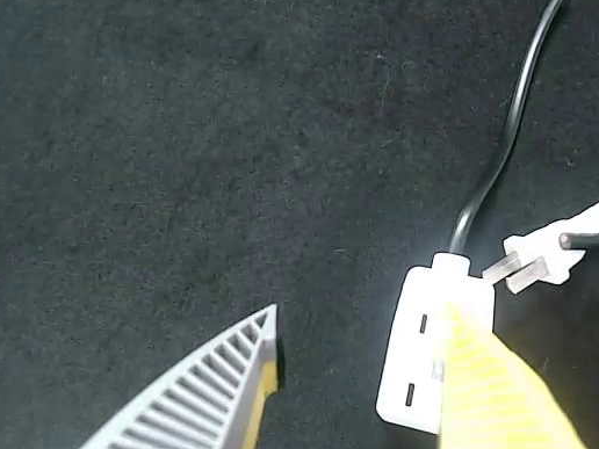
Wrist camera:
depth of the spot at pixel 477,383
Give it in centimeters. 10.1 cm
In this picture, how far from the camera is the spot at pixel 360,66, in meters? 0.211 m
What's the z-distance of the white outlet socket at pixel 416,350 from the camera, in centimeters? 15.6 cm
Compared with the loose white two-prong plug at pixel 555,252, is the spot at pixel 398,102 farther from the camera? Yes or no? Yes
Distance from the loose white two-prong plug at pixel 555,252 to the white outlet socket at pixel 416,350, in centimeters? 5.6 cm
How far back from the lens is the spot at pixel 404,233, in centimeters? 18.8 cm
